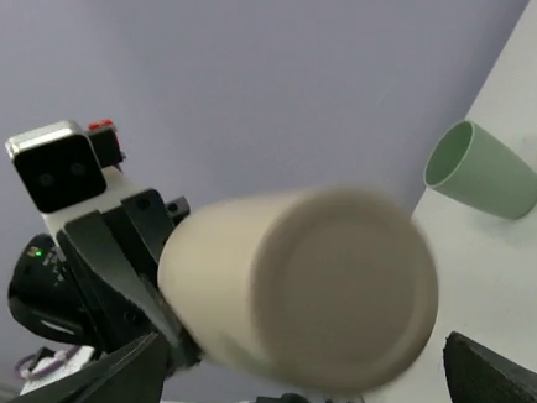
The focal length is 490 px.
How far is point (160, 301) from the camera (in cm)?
21.5
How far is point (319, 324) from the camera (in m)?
0.121
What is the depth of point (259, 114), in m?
0.724
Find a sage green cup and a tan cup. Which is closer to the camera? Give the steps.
Sage green cup: at (472, 168), depth ~ 47.1 cm
Tan cup: at (303, 288), depth ~ 12.1 cm
Comparison: 12.1 < 47.1
Closer: tan cup
